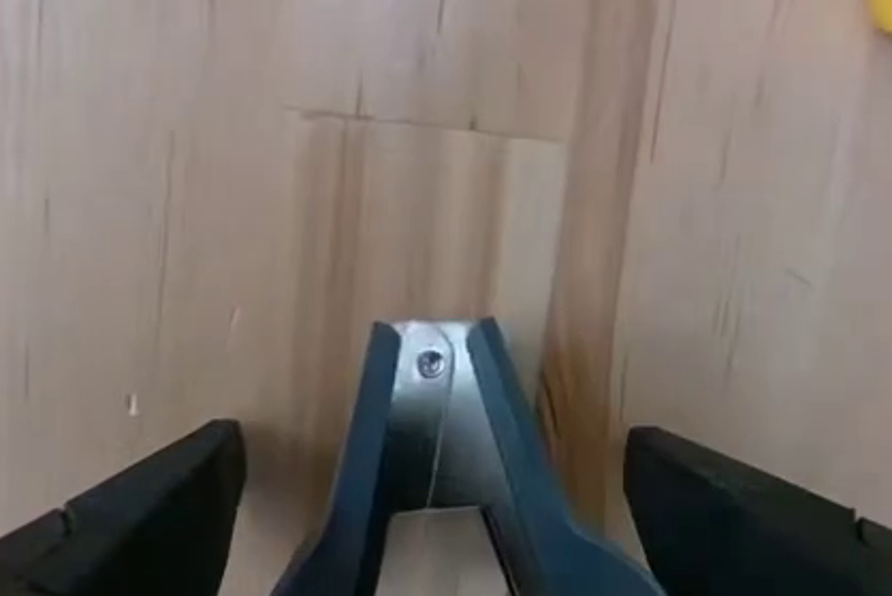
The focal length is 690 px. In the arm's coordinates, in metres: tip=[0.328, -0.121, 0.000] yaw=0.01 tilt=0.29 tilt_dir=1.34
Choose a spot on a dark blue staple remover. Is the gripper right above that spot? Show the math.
Dark blue staple remover: at (543, 537)
Going straight down, the gripper lands at: (436, 471)
Offset right in the image: about 0.009 m
Offset up in the image: about -0.002 m
Image right, in the arm's axes = (cos(yaw), sin(yaw)) = (cos(0.01), sin(0.01)) = (1.000, 0.010)
Image up, in the arm's axes = (-sin(yaw), cos(yaw)) = (-0.010, 1.000)
Move = offset right * image right + offset up * image up = 0.009 * (1.000, 0.010) + (-0.002) * (-0.010, 1.000) = (0.009, -0.002) m
Target = tip + move = (0.328, -0.121) + (0.009, -0.002) = (0.337, -0.123) m
Length of the move = sqrt(0.009^2 + (-0.002)^2) = 0.009 m
Lined up (within 0.02 m)? 0.009 < 0.02, so yes
